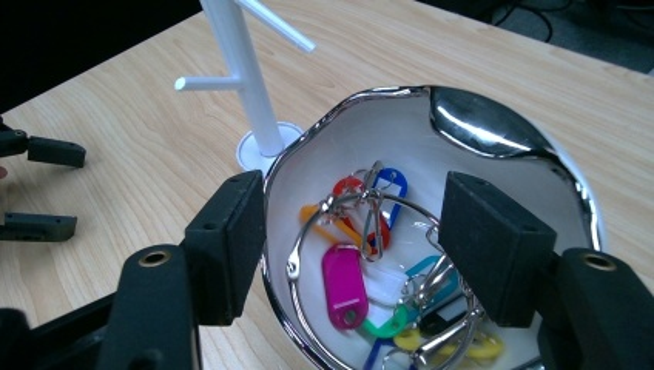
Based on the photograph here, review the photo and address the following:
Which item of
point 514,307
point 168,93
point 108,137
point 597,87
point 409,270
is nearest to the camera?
point 514,307

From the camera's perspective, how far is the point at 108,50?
2.344 feet

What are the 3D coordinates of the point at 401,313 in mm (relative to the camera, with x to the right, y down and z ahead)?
(37, 63, 162)

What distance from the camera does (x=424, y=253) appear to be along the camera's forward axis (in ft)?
0.60

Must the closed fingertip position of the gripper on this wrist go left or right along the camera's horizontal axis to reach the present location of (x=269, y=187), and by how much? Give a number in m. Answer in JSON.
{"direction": "left", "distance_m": 0.035}

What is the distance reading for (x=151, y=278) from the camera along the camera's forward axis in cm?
6.1

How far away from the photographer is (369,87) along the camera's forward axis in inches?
12.54

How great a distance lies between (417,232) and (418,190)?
24 mm

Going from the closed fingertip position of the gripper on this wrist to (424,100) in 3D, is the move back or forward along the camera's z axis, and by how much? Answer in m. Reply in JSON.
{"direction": "forward", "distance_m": 0.026}

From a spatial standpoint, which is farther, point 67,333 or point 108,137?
point 108,137

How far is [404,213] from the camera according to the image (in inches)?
7.52

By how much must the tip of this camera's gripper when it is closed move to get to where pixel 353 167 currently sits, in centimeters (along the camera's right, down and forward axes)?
(0.7, -1.7, 8.1)

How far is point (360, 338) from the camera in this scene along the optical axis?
16.5cm

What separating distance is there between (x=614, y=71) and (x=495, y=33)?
0.359ft

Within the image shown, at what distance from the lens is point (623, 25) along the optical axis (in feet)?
4.32

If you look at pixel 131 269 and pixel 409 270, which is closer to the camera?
pixel 131 269

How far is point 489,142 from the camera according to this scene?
0.369 ft

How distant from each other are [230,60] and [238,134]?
113mm

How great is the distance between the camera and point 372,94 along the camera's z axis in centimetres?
15.2

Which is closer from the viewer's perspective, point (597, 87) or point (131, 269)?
point (131, 269)

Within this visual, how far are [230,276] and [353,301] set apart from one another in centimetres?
10.6

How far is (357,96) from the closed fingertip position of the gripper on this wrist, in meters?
0.06

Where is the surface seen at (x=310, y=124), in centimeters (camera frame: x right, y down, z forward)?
(-1.4, -5.4, 29.9)

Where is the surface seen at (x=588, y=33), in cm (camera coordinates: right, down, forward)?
(103.8, -60.1, 131.9)

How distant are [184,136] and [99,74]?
0.19m

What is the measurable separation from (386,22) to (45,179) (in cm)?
38.1

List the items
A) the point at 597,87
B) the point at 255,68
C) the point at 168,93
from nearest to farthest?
the point at 255,68, the point at 597,87, the point at 168,93
